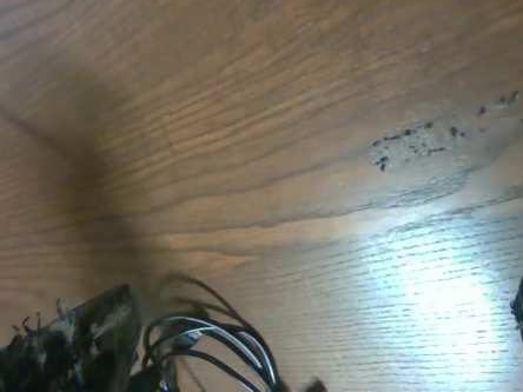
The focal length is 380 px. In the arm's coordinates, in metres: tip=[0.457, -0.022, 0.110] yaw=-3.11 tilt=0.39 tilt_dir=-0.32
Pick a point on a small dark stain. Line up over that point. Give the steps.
Small dark stain: at (454, 132)
Going straight down, the gripper lands at: (401, 182)
Offset right in the picture ≈ 0.024 m
Offset up in the picture ≈ 0.029 m
Picture right, in the arm's axes = (cos(yaw), sin(yaw)) = (cos(-3.11), sin(-3.11)) = (-1.000, -0.032)
Picture up, in the arm's axes = (-sin(yaw), cos(yaw)) = (0.032, -1.000)
Move = offset right × picture right + offset up × picture up = 0.024 × (-1.000, -0.032) + 0.029 × (0.032, -1.000) = (-0.023, -0.030) m
New position = tip + move = (0.457, -0.022) + (-0.023, -0.030) = (0.434, -0.052) m
Length of the move = √((-0.023)² + (-0.030)²) = 0.038 m
Lined up to begin with (within 0.02 m)? 0.038 ≥ 0.02, so no
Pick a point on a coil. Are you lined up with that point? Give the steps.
Coil: at (220, 345)
Going straight down, the gripper lands at: (401, 182)
Offset right in the picture ≈ -0.133 m
Offset up in the picture ≈ -0.155 m
Picture right, in the arm's axes = (cos(yaw), sin(yaw)) = (cos(-3.11), sin(-3.11)) = (-1.000, -0.032)
Picture up, in the arm's axes = (-sin(yaw), cos(yaw)) = (0.032, -1.000)
Move = offset right × picture right + offset up × picture up = -0.133 × (-1.000, -0.032) + (-0.155) × (0.032, -1.000) = (0.128, 0.159) m
New position = tip + move = (0.457, -0.022) + (0.128, 0.159) = (0.585, 0.137) m
Length of the move = √(0.128² + 0.159²) = 0.204 m
Lined up (within 0.02 m)? 0.204 ≥ 0.02, so no
